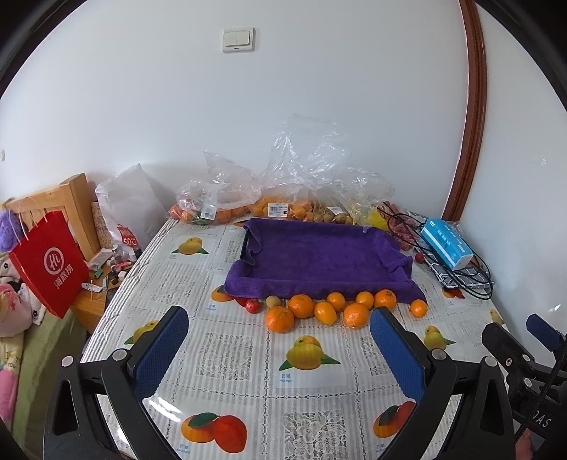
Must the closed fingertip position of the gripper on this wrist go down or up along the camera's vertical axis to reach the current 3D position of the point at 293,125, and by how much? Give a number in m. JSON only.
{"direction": "up", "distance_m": 0.294}

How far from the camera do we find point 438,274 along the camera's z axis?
0.417m

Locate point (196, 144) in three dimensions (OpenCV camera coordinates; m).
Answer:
(-0.253, -0.309, 0.579)

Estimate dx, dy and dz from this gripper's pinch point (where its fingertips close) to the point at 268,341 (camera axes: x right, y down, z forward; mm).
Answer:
(-17, 108, 170)

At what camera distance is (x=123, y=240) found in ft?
1.928

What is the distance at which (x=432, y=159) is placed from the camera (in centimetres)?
57.1

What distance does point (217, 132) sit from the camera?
22.10 inches

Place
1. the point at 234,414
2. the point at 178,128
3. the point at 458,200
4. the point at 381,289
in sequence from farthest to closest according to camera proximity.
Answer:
the point at 458,200 > the point at 178,128 > the point at 381,289 > the point at 234,414

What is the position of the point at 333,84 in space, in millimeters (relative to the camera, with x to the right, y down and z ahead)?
(151, -450, 473)

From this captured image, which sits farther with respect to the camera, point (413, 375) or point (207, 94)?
point (207, 94)

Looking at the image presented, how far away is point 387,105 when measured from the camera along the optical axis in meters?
0.492

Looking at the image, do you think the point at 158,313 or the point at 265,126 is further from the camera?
the point at 265,126

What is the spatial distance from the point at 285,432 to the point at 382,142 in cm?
72.7

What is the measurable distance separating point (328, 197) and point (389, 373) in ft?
1.430

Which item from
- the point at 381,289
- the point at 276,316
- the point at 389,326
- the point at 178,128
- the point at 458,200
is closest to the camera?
the point at 389,326

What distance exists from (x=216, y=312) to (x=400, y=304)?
0.341 m

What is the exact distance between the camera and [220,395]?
0.732ft

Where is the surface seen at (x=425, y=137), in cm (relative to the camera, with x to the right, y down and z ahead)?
(47.7, -35.5, 53.0)

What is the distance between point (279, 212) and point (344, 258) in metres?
0.214

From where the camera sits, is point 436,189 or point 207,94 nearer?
point 207,94

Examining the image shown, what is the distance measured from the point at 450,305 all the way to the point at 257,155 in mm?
643

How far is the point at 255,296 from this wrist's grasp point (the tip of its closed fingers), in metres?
0.233

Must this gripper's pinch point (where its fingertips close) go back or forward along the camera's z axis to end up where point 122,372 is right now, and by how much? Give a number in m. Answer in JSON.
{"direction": "back", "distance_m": 0.078}

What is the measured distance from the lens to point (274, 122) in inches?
21.52

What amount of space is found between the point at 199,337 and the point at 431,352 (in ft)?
1.010

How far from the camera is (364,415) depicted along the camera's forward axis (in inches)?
7.98

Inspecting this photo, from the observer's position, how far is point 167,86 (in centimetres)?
45.8
